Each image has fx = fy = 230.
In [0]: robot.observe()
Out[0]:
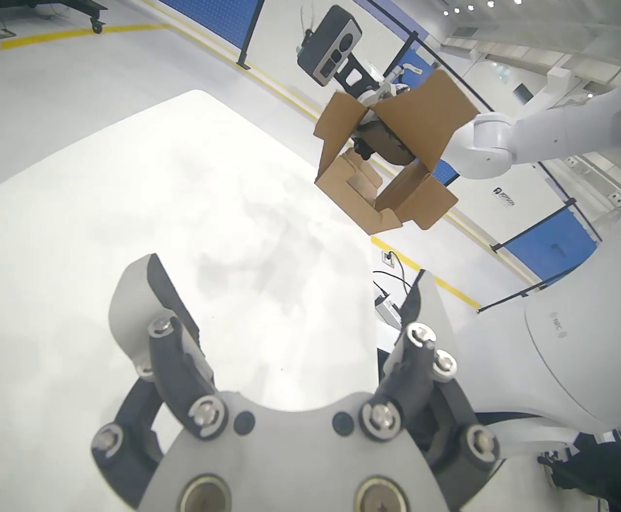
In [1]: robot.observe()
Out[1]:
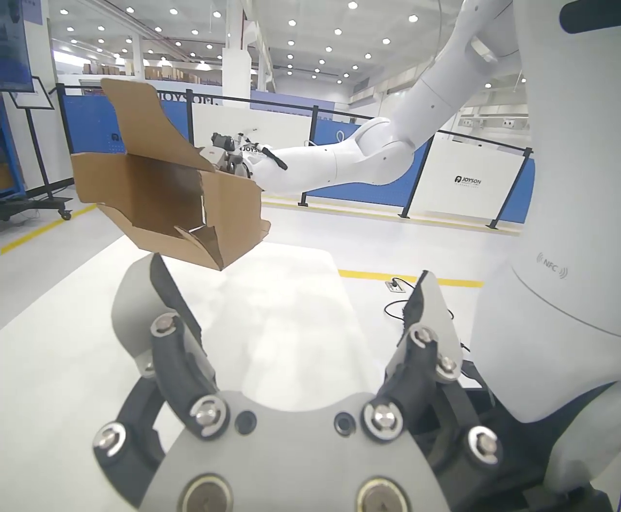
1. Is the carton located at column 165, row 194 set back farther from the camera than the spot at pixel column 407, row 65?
no
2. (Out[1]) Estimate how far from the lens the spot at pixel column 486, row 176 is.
304 centimeters
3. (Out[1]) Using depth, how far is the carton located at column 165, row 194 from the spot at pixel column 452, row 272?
238 centimeters
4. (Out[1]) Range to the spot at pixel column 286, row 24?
470 centimeters
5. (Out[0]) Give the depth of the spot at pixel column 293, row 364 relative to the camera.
32 centimeters
